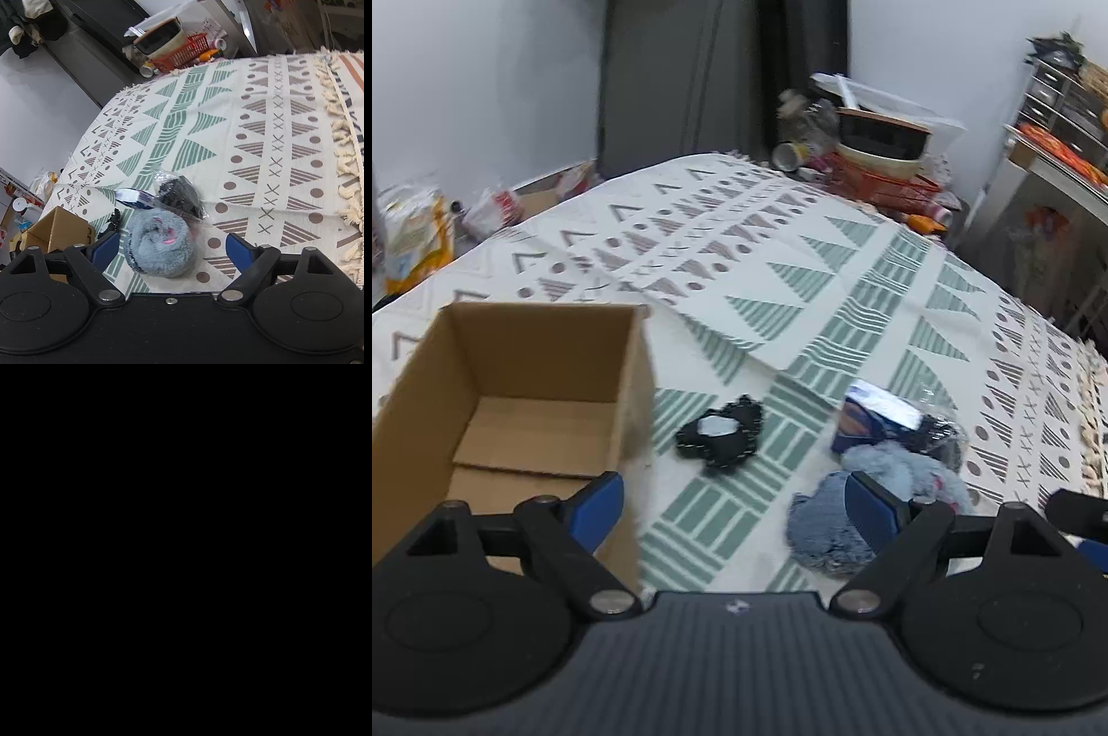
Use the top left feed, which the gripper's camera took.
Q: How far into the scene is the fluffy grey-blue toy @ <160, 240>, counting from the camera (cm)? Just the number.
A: 23.7
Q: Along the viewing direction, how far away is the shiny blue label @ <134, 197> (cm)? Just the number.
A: 25.8
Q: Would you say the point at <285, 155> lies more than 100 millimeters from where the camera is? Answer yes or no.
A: Yes.
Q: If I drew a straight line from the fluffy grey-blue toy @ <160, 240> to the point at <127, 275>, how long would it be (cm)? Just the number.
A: 10.4
